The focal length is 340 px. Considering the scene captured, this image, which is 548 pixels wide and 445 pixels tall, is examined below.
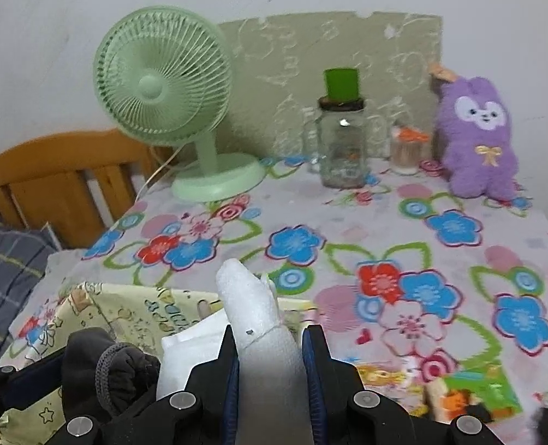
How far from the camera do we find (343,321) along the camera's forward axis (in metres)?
0.310

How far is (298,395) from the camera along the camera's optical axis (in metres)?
0.094

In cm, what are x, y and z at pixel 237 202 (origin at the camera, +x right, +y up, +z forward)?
(-5.8, 3.3, 54.1)

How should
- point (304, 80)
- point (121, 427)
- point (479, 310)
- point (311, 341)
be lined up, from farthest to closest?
point (304, 80)
point (479, 310)
point (311, 341)
point (121, 427)

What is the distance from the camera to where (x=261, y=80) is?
61.0 centimetres

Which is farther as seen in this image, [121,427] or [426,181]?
[426,181]

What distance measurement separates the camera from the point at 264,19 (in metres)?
0.541

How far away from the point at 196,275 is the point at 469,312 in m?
0.312

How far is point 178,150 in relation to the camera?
740 millimetres

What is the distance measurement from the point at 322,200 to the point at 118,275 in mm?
317

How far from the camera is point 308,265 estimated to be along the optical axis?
38.6 cm

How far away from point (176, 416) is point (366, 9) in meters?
0.627

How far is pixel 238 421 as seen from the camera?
86 millimetres

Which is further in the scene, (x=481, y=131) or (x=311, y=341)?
(x=481, y=131)

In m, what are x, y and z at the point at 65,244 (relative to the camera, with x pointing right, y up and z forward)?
(-0.687, -0.058, 0.955)

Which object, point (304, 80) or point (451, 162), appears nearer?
point (451, 162)

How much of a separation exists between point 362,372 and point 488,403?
0.107 m

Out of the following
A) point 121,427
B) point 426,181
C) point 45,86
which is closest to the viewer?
point 121,427

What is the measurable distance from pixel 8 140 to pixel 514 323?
1.279m

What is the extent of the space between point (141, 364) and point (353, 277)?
0.871ft

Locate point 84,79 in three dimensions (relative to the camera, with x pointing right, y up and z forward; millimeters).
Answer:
(-448, 353, 662)

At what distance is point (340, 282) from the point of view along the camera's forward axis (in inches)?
14.01

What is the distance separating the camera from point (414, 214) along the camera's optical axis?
452mm
